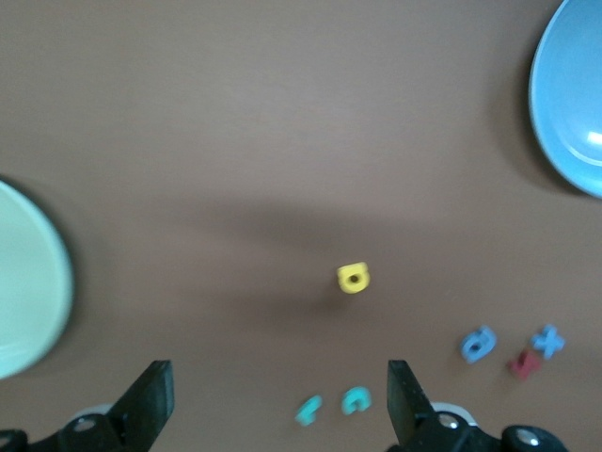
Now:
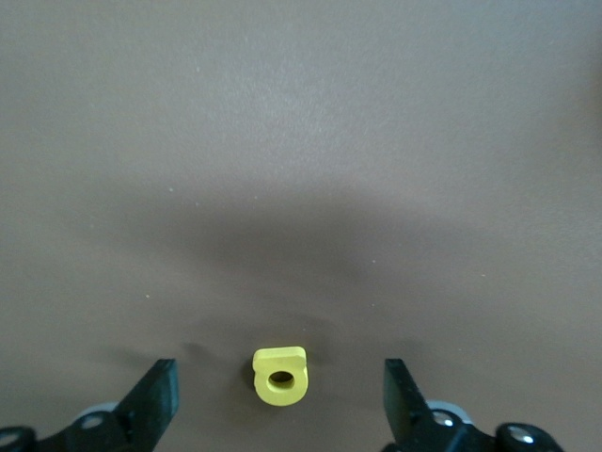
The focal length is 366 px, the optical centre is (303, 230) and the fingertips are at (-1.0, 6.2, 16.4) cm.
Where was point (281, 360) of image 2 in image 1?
[353, 270]
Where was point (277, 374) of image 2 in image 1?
[352, 276]
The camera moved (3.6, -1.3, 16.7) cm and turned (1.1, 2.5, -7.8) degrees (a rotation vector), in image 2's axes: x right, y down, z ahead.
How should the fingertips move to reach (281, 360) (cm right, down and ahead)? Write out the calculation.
Same point in image 1: (353, 270)
Lens distortion: small
With the camera's turn undone = (353, 270) rotated by (-1.1, -2.5, 7.8) degrees = (331, 282)
Shift in y = 282 - 360 = -78 px
Pixels from centre = 282 - 230 = 52 px
Depth = (focal length * move down - pixels from centre * move ahead) / shift = (366 * (-1.3) - 52 * 16.7) / (-78) = (-475.8 - 868.4) / (-78) = -1344.2 / (-78) = 17.2 cm
Right of the camera = (x - centre x) * depth / focal length = (281 - 303) * 17.2 / 366 = -1.0 cm
Down from the camera = (y - centre y) * depth / focal length = (360 - 230) * 17.2 / 366 = 6.1 cm
From the fingertips = (right, down, depth) - fingertips = (-1.0, 6.1, 17.2) - (-1.0, 6.2, 16.4) = (0.0, -0.1, 0.8) cm
Would the fingertips close on that exact spot? maybe
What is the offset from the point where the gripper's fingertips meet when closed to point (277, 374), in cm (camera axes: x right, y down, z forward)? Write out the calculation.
Same point in image 1: (352, 276)
Lens distortion: small
With the camera's turn undone = (352, 276) rotated by (-1.1, -2.5, 7.8) degrees = (329, 288)
Shift in y = 288 - 374 = -86 px
Pixels from centre = 288 - 230 = 58 px
Depth = (focal length * move down - pixels from centre * move ahead) / shift = (366 * (-1.3) - 58 * 16.7) / (-86) = (-475.8 - 968.6) / (-86) = -1444.4 / (-86) = 16.8 cm
Right of the camera = (x - centre x) * depth / focal length = (277 - 303) * 16.8 / 366 = -1.2 cm
Down from the camera = (y - centre y) * depth / focal length = (374 - 230) * 16.8 / 366 = 6.6 cm
From the fingertips = (right, down, depth) - fingertips = (-1.2, 6.6, 16.8) - (-1.0, 6.2, 16.4) = (-0.2, 0.4, 0.4) cm
Would the fingertips close on that exact spot? yes
